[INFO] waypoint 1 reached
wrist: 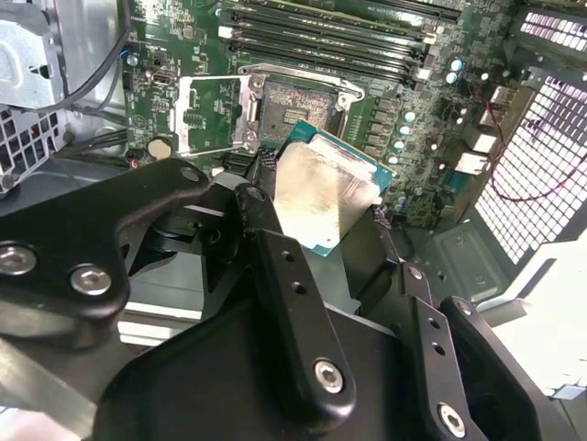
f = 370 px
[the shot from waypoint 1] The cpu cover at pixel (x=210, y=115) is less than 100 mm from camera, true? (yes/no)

no

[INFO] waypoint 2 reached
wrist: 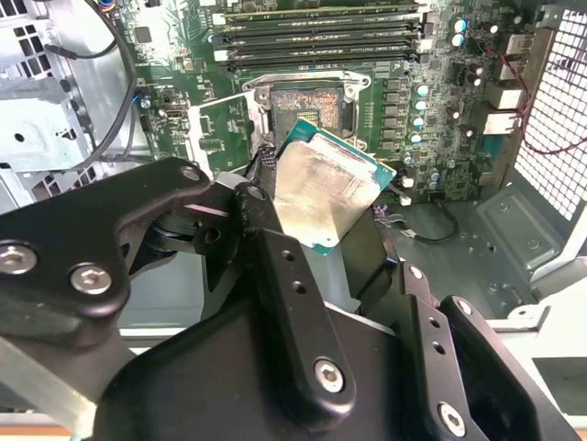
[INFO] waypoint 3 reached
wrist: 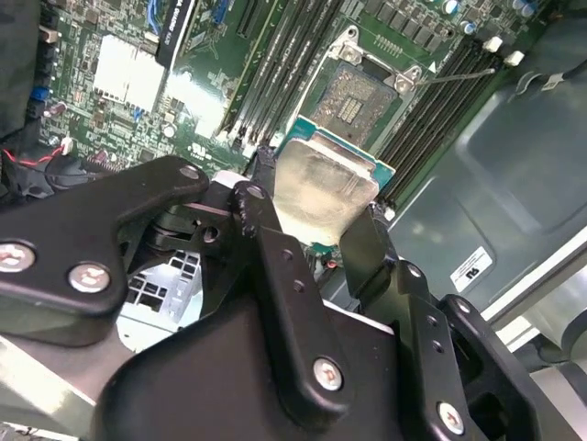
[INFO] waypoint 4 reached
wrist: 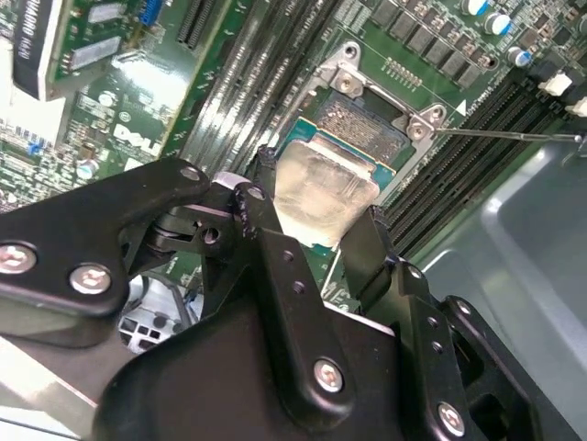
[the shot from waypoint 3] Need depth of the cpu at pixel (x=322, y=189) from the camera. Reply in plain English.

Along the camera's viewing axis, the cpu at pixel (x=322, y=189) is 144 mm out.

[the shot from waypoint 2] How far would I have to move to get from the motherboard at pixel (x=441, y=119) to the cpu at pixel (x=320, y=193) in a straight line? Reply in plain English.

The Euclidean distance from the motherboard at pixel (x=441, y=119) to the cpu at pixel (x=320, y=193) measures 211 mm.

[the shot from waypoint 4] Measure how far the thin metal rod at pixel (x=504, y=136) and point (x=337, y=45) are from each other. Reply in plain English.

Going straight from the thin metal rod at pixel (x=504, y=136) to point (x=337, y=45) covers 102 mm.

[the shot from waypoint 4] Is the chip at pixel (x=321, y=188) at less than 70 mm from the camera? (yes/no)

no

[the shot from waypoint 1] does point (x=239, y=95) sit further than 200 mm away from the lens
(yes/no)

yes

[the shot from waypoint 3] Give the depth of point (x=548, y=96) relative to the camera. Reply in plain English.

The depth of point (x=548, y=96) is 233 mm.

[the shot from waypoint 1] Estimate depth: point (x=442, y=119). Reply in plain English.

Point (x=442, y=119) appears at a camera distance of 295 mm.

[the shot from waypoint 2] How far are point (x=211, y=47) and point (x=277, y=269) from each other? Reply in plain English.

The vector from point (x=211, y=47) to point (x=277, y=269) has a length of 248 mm.

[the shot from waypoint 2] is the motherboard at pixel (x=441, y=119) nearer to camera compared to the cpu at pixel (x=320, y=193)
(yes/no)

no

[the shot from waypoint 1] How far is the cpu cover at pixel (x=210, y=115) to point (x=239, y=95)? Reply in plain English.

A string stretched from the cpu cover at pixel (x=210, y=115) to point (x=239, y=95) would measure 35 mm.

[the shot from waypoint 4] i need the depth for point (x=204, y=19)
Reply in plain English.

The depth of point (x=204, y=19) is 163 mm.

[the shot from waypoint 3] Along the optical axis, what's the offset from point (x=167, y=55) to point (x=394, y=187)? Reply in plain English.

Subtracting the depth of point (x=167, y=55) from that of point (x=394, y=187) gives 123 mm.

